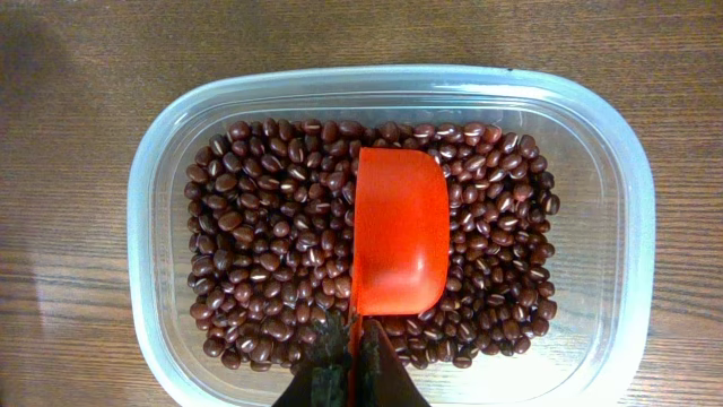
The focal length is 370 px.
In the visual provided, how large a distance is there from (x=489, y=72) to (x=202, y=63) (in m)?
0.149

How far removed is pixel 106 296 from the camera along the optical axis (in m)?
0.203

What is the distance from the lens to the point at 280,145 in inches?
5.06

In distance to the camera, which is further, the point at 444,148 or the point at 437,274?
the point at 444,148

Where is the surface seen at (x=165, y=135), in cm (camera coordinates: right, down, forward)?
(-6.2, -2.2, 11.7)

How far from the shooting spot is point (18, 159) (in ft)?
0.664

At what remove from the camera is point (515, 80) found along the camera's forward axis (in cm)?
10.4

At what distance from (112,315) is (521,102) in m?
0.229

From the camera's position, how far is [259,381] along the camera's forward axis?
0.435 ft

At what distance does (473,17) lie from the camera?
0.175 m

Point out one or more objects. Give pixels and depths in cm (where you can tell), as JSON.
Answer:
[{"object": "clear plastic container", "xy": [158, 170]}, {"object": "beans", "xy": [260, 249], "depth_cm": 13.4}, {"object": "orange scoop", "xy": [402, 244], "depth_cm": 10.4}]

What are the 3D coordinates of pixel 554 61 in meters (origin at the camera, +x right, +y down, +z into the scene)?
(0.093, -0.067, 0.173)

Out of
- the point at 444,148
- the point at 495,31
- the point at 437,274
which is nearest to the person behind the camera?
the point at 437,274

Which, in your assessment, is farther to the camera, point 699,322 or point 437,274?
point 699,322

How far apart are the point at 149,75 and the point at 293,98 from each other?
0.121 metres

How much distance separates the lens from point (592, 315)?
0.388 ft

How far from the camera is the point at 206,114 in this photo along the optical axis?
0.391 feet

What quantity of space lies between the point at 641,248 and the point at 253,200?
12.2 centimetres
